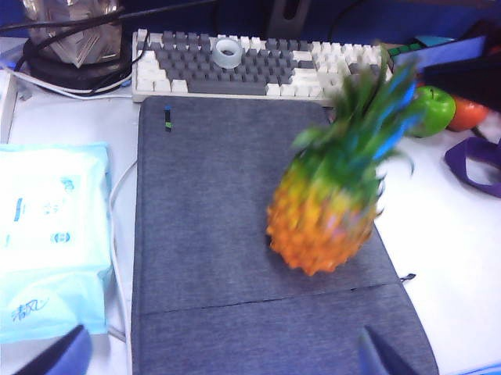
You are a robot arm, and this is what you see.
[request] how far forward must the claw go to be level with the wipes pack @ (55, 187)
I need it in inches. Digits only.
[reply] 9.4
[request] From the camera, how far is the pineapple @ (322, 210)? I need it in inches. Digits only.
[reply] 12.0
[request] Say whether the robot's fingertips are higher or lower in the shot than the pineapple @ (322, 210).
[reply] lower
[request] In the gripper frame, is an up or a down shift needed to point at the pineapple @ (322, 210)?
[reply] down
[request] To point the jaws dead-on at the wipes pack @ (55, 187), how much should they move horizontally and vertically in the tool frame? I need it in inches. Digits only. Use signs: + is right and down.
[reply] [-7.5, 3.5]
